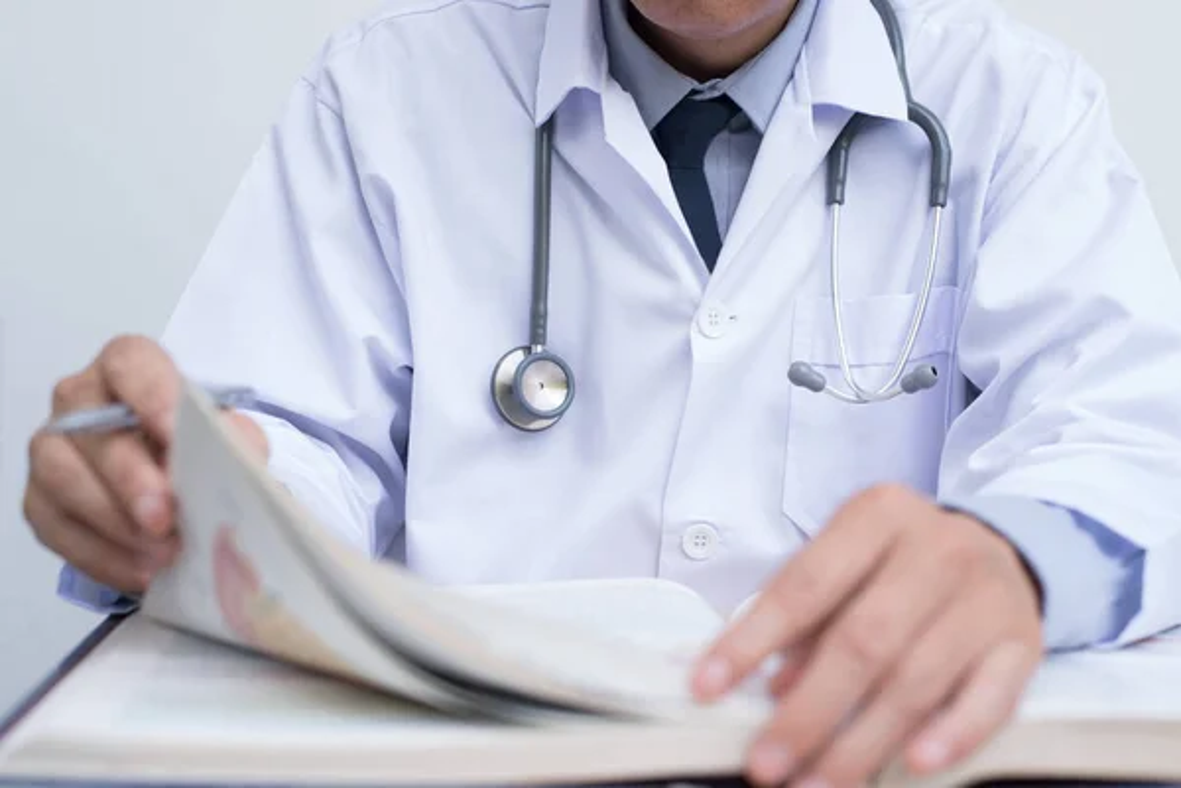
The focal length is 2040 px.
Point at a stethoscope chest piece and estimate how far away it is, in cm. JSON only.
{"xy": [532, 389], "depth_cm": 115.3}
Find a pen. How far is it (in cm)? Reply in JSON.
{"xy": [130, 418], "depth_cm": 83.6}
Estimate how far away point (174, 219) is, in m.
1.549
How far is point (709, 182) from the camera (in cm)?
118.2
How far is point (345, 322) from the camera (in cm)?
115.3
